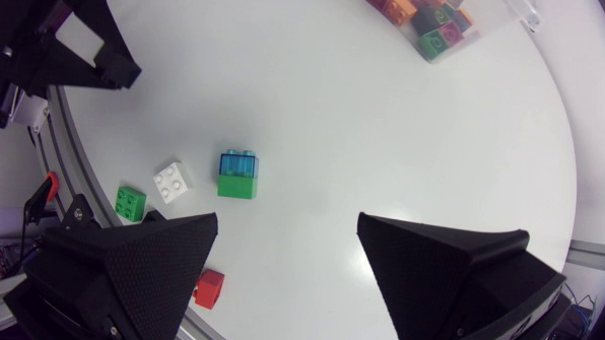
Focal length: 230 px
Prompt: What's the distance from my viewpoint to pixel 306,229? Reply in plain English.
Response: In camera coordinates, pixel 306,229 has a depth of 23.1 cm.

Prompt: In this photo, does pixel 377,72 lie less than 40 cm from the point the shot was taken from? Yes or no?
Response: yes

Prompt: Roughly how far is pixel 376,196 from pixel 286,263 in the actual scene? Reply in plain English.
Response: Measured in 3D, the distance from pixel 376,196 to pixel 286,263 is 11.7 cm.

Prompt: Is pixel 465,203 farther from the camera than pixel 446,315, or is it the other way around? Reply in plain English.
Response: Seen from the camera, of pixel 465,203 and pixel 446,315 the further one is pixel 465,203.

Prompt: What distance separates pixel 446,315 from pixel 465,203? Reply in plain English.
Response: From pixel 446,315 to pixel 465,203 it is 26.7 cm.

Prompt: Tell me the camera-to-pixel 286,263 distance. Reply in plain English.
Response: Pixel 286,263 appears at a camera distance of 22.8 cm.

